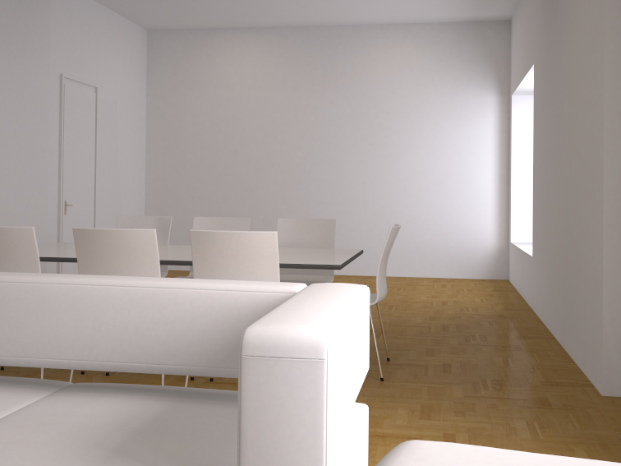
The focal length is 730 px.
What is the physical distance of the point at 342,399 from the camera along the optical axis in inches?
62.7

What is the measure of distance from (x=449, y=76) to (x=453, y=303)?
3634 millimetres

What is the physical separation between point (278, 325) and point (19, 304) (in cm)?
110

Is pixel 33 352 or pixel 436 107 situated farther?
pixel 436 107

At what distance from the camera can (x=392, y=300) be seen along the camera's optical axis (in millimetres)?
7821

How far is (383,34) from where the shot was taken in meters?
9.95

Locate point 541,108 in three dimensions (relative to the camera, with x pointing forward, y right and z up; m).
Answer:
(6.62, 2.13, 1.14)

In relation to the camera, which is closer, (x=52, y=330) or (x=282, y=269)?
(x=52, y=330)

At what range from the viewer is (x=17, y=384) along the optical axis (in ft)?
7.51

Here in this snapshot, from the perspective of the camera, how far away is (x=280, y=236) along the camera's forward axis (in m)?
5.81

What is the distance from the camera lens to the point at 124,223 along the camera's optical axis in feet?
19.9

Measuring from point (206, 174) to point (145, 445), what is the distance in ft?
29.3

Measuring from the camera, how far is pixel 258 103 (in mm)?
10309

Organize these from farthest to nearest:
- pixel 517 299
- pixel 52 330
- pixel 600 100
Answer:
pixel 517 299, pixel 600 100, pixel 52 330

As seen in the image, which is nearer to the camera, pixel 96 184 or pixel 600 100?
pixel 600 100

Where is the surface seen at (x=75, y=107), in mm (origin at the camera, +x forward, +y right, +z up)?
(8545, -2762, 1481)

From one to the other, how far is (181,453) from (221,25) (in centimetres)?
916

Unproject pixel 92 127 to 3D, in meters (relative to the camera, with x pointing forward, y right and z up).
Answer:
(8.96, -2.69, 1.30)

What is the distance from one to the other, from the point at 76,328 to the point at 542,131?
17.5 feet

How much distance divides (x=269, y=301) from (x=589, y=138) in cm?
312

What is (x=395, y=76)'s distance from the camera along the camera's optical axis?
9.95m

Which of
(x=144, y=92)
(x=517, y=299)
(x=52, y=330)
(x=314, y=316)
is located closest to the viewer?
(x=314, y=316)

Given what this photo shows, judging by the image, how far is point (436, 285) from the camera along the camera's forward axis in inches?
359
